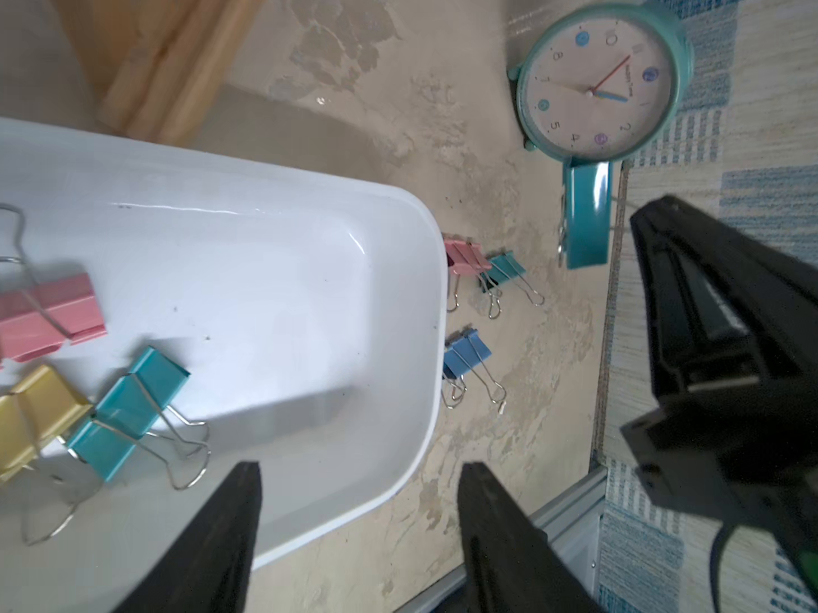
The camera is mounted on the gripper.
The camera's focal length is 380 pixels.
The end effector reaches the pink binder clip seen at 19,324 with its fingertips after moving 13 cm to the left, 0 cm up and 6 cm forward.
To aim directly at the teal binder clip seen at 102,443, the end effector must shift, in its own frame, down.
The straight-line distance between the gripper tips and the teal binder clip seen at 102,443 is 14 cm.
